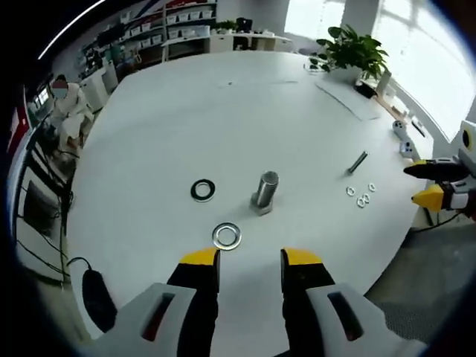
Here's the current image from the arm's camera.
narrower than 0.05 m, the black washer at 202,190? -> yes
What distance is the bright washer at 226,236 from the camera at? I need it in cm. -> 18.7
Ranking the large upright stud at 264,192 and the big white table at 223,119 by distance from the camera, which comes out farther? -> big white table
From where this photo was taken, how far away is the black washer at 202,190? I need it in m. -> 0.220
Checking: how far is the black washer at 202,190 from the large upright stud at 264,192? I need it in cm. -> 9.8
